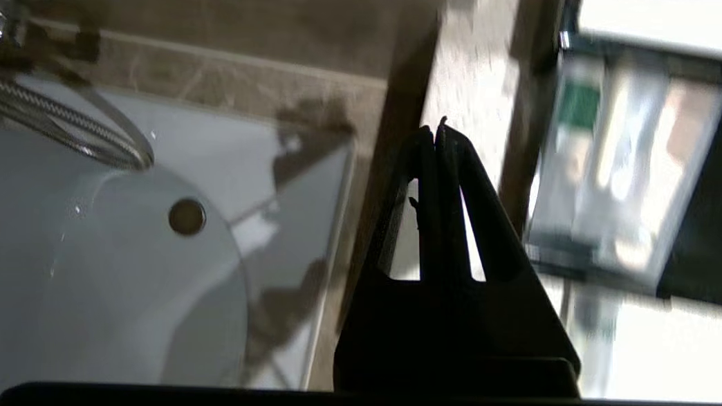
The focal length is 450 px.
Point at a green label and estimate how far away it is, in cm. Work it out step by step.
Pixel: (579, 102)
Edge pixels: (574, 127), (583, 85)
Span in pixels = sqrt((583 - 574)**2 + (127 - 85)**2) = 43 px
True span ~ 3.1 cm
Distance = focal length * true span / span in pixels = 450 * 3.1 / 43 = 32.4 cm
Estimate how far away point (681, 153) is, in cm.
30.7
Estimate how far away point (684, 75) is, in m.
0.309
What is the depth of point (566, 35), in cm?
28.9
